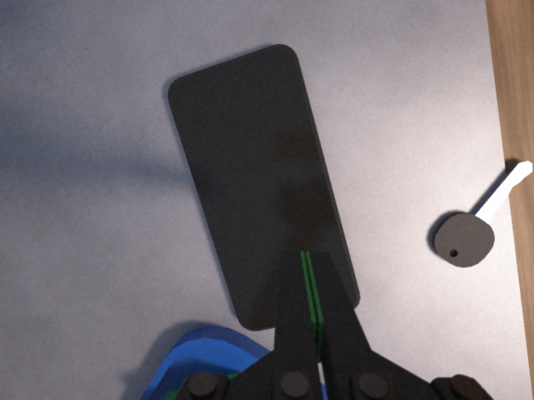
end effector approach offset of the phone	7 cm.
the key left/right of gripper	Right.
fingertip-to-point (150, 180) displacement	8 cm to the left, then 0 cm up, then 8 cm forward.
point (256, 345) distance from fingertips	10 cm.
